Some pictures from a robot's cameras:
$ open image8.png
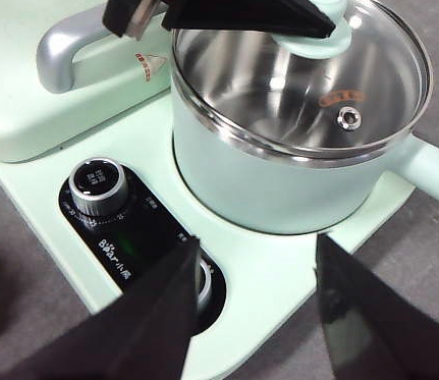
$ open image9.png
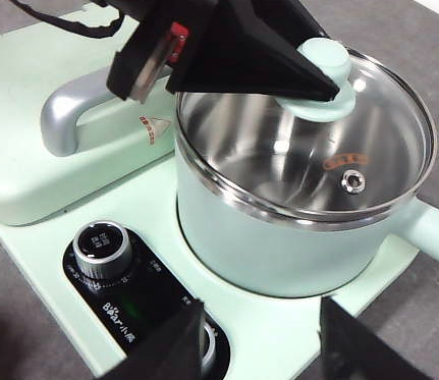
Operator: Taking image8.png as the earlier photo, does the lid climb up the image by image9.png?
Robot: no
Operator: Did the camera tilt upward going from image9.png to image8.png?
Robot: no
